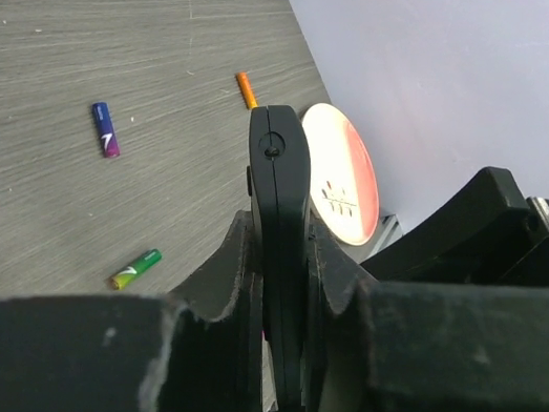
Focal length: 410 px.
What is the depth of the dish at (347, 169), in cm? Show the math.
Real size ≈ 20.9 cm
Opposite edges: (333, 106), (351, 245)
Apparent size = √((351 − 333)² + (245 − 106)²) = 140 px
Distance = focal length × real size ÷ apparent size = 410 × 20.9 ÷ 140 = 61.2 cm
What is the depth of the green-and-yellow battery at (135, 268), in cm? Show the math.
Real size ≈ 4.3 cm
Opposite edges: (111, 286), (159, 252)
Apparent size = √((159 − 111)² + (286 − 252)²) = 59 px
Distance = focal length × real size ÷ apparent size = 410 × 4.3 ÷ 59 = 29.9 cm
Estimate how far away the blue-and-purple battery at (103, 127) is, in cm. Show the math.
Real size ≈ 4.4 cm
Opposite edges: (97, 102), (112, 157)
Apparent size = √((112 − 97)² + (157 − 102)²) = 57 px
Distance = focal length × real size ÷ apparent size = 410 × 4.4 ÷ 57 = 31.6 cm
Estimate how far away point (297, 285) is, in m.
0.10
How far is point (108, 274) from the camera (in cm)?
29.3
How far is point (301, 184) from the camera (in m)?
0.09
